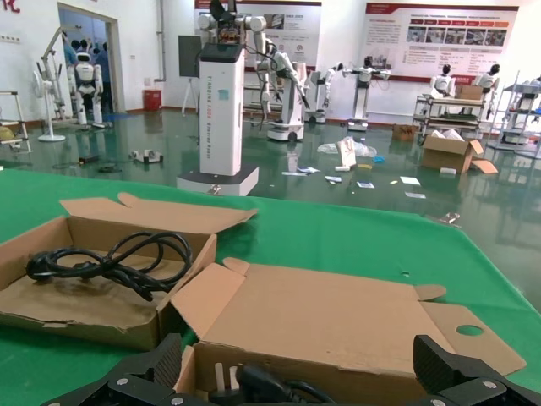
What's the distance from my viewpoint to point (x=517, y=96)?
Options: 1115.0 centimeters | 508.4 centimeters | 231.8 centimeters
508.4 centimeters
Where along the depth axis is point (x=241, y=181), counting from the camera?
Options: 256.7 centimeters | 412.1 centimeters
256.7 centimeters
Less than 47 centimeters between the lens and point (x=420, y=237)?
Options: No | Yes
No
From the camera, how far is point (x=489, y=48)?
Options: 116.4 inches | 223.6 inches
223.6 inches
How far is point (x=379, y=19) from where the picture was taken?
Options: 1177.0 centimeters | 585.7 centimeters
585.7 centimeters
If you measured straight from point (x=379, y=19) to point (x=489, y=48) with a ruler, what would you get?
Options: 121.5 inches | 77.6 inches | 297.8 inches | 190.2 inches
77.6 inches
